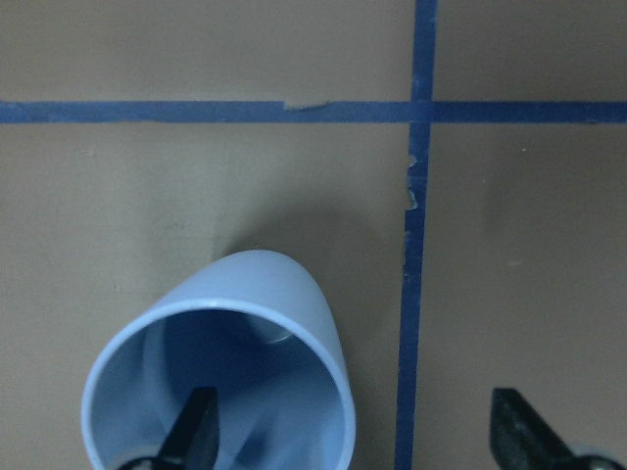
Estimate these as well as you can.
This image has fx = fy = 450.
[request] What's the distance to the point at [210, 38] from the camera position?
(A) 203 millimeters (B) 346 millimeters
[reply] A
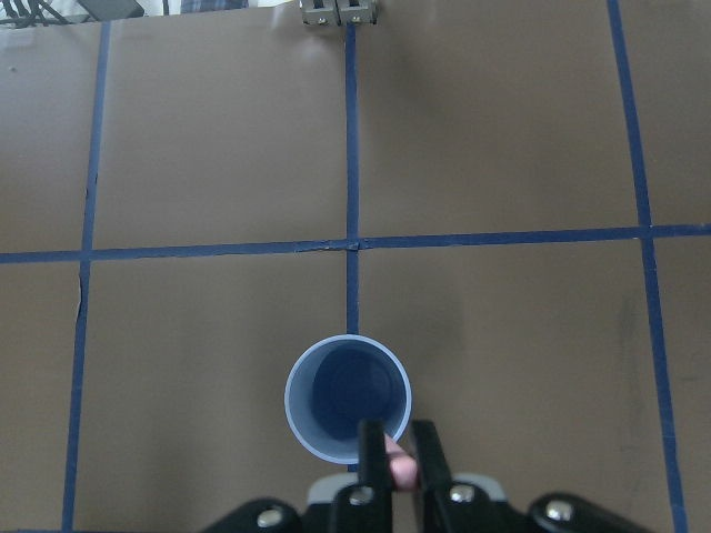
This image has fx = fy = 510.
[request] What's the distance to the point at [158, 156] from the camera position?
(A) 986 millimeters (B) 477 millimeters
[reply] B
